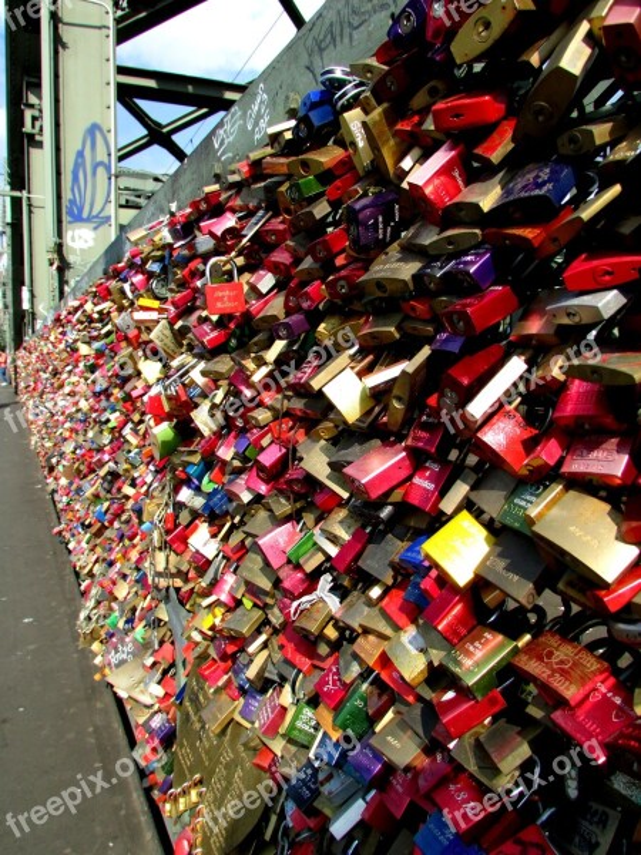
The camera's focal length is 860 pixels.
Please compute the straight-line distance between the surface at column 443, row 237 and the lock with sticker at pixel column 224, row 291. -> 0.343 meters
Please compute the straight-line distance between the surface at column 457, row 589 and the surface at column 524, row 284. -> 0.333 meters
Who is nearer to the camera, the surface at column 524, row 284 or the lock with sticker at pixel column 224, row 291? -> The surface at column 524, row 284
